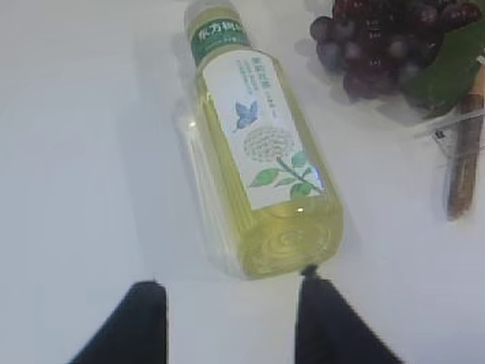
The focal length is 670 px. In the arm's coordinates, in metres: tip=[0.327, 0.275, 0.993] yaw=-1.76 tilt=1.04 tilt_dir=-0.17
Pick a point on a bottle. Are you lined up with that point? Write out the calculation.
Bottle: pixel (256, 145)
Spot straight below the gripper: below the picture
Gap right in the picture ≈ 0.013 m
Gap up in the picture ≈ 0.186 m
Picture right, in the arm's axes = (cos(yaw), sin(yaw)) = (cos(-1.76), sin(-1.76)) = (-0.188, -0.982)
Picture up, in the arm's axes = (-sin(yaw), cos(yaw)) = (0.982, -0.188)
Move = gap right · picture right + gap up · picture up = 0.013 · (-0.188, -0.982) + 0.186 · (0.982, -0.188) = (0.180, -0.048) m
Target = tip + move = (0.327, 0.275) + (0.180, -0.048) = (0.507, 0.227) m
Distance to move = √(0.180² + (-0.048)²) = 0.186 m
Lined up (within 0.02 m)? 0.186 ≥ 0.02, so no
